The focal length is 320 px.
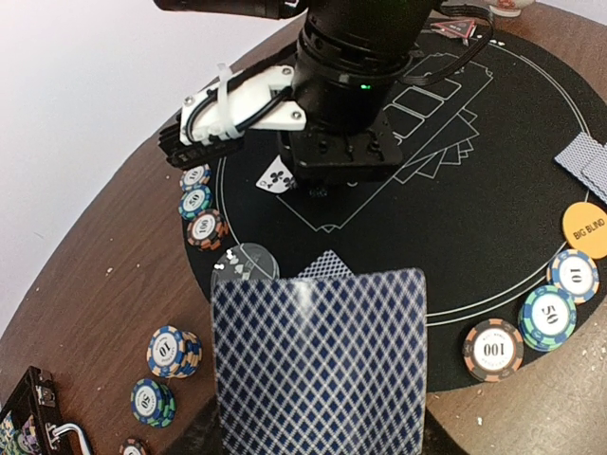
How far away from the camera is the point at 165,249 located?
1.031 ft

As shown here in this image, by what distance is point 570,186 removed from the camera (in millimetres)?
202

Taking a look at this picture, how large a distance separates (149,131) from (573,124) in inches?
22.41

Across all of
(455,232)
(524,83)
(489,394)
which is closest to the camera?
(489,394)

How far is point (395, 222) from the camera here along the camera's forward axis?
0.793 feet

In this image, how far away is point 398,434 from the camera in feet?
0.202

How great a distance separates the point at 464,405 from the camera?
0.548 feet

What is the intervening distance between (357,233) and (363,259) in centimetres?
2.3

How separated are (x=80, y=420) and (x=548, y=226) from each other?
1.590 ft

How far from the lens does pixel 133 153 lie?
44.9 centimetres

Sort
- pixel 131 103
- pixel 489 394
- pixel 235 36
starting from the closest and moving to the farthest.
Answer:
pixel 489 394
pixel 131 103
pixel 235 36

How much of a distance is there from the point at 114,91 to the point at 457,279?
0.495 metres

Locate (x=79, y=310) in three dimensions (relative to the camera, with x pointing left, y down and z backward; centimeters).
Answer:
(29.4, 9.3, -32.2)

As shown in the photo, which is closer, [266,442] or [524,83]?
[266,442]

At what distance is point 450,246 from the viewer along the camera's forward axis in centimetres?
21.7

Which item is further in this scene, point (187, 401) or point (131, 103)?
point (131, 103)

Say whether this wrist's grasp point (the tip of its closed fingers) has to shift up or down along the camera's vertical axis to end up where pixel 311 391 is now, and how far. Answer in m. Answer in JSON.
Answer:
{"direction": "up", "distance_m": 0.018}

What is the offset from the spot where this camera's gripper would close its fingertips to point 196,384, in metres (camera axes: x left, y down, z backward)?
(0.096, 0.068, -0.138)

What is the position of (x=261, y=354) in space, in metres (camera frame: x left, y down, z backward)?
(0.012, 0.027, -0.068)

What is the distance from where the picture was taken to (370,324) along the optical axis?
2.67 inches

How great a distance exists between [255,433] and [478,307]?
0.176 meters

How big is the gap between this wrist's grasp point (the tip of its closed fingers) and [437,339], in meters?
0.128

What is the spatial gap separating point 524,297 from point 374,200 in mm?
140

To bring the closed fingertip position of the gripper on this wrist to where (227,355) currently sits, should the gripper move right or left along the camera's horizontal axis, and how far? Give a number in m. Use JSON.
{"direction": "left", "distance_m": 0.021}

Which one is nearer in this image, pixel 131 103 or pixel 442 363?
pixel 442 363

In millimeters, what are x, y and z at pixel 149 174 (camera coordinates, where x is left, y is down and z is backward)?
(225, -85, -397)

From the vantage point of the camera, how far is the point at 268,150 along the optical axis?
0.329 metres
